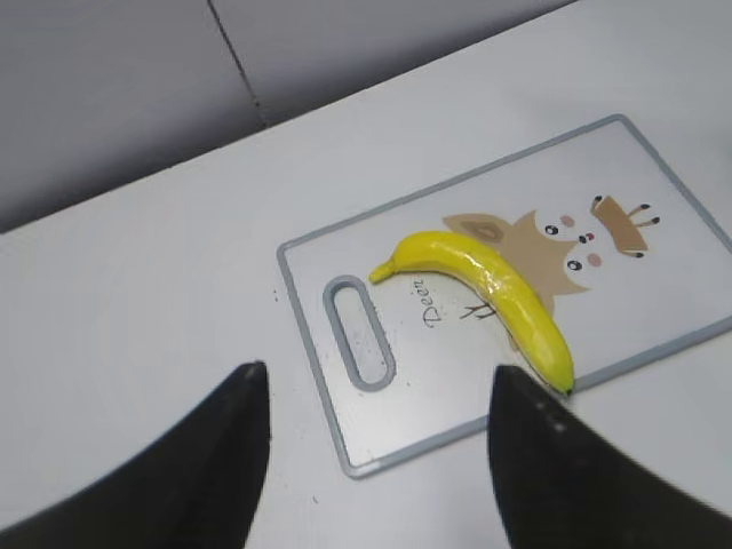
Tell me how far into the scene the board at (675, 245) sits, measured from the camera.
I'd estimate 47.5 centimetres.
Estimate, in the real 3D scene, the distance from the board at (675, 245) to the spot at pixel (549, 40).
It's about 26.7 centimetres.
Estimate the true distance between the spot at pixel (557, 124) and the spot at pixel (440, 474).
Looks like 34.8 centimetres.
What depth would a depth sensor at the camera report for the spot at pixel (440, 474)?
Maybe 43.0 centimetres.
the spot at pixel (36, 159) further from lens than the spot at pixel (475, 496)
Yes.
Can you tell how far the spot at pixel (557, 124) is from the camera?
Its depth is about 55.6 centimetres.
Check: the spot at pixel (549, 40) nearer than 80 centimetres to camera?
Yes.
